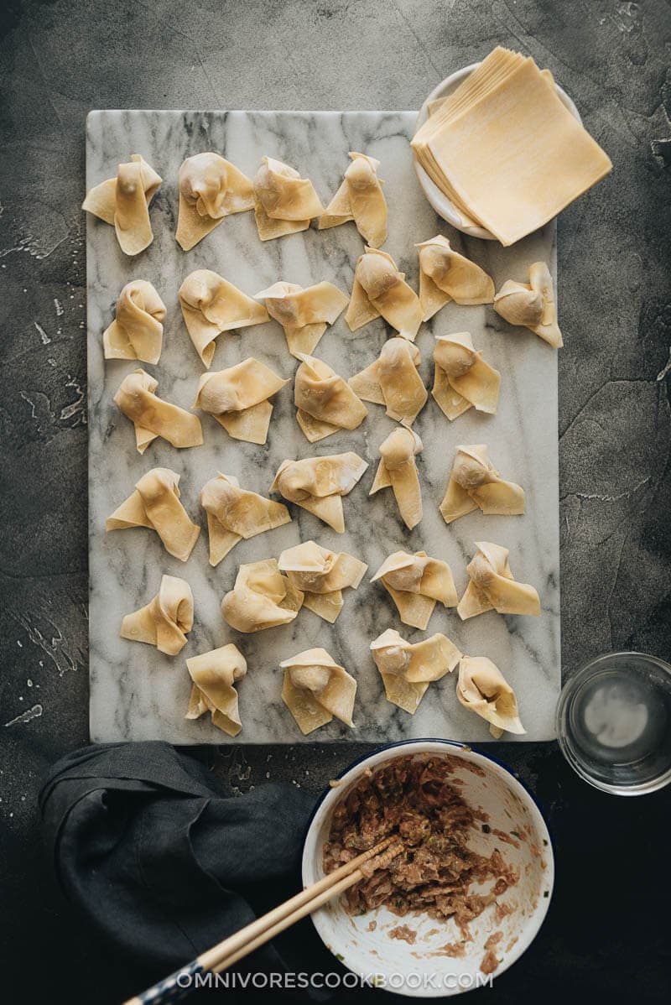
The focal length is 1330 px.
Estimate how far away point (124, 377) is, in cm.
87.7
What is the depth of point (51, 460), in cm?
90.9
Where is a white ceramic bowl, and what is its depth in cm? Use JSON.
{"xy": [421, 955], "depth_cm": 84.2}
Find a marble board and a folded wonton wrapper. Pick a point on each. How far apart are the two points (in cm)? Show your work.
Marble board: pixel (372, 523), depth ≈ 87.8 cm
Folded wonton wrapper: pixel (401, 473), depth ≈ 86.8 cm
Difference in the image plane ≈ 3.7 cm
Depth difference = 87.8 − 86.8 = 1.0 cm
Total distance = √(difference in the image plane² + depth difference²) = √(3.7² + 1.0²) = 3.8 cm
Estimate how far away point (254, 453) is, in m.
0.879
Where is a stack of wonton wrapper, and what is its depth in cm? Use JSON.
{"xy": [508, 148], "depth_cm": 86.0}
